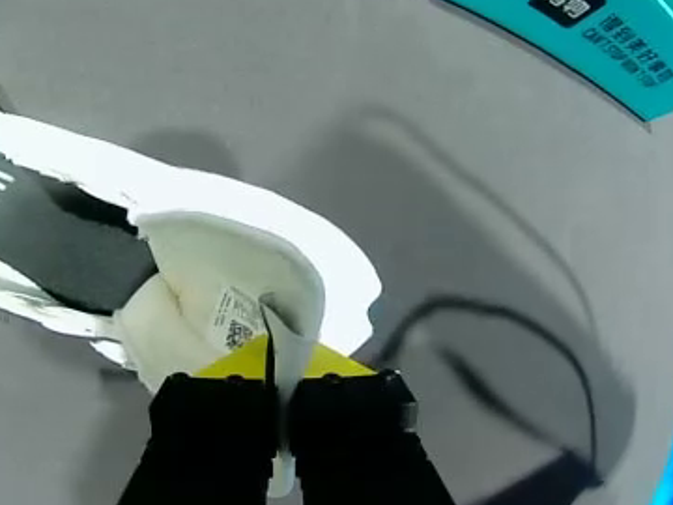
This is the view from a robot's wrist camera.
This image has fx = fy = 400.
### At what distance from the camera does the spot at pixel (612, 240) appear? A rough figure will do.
about 34 centimeters

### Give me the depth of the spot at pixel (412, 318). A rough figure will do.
about 26 centimeters

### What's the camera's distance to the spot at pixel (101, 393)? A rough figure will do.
about 19 centimeters

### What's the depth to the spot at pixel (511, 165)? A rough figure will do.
about 29 centimeters

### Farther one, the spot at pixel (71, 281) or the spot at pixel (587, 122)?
the spot at pixel (587, 122)

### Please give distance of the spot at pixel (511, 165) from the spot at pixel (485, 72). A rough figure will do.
about 8 centimeters

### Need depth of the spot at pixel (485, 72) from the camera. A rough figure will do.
about 29 centimeters

